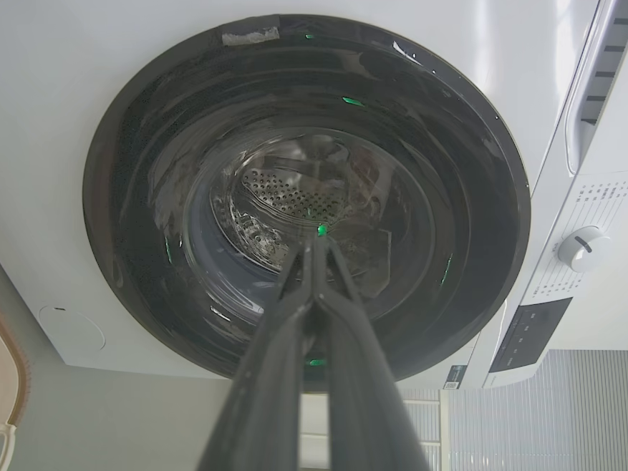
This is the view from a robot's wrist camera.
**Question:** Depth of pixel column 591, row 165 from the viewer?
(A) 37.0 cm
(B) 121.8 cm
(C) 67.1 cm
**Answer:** (A)

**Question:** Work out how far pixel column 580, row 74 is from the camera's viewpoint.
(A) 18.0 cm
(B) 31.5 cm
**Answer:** (B)

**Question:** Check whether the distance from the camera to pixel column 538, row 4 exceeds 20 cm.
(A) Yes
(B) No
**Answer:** (A)

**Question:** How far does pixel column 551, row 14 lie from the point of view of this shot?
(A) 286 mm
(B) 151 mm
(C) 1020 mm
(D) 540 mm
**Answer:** (A)

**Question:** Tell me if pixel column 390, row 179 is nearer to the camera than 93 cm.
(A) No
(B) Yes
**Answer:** (B)

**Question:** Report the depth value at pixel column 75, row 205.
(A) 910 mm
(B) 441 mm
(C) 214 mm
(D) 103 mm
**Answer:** (B)

